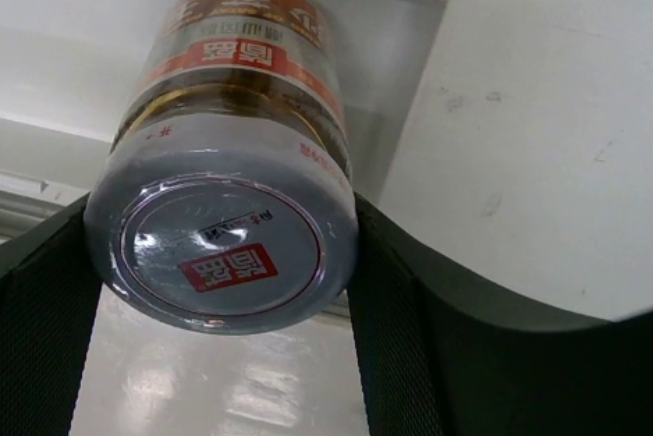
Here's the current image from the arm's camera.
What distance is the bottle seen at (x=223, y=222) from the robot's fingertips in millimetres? 37 mm
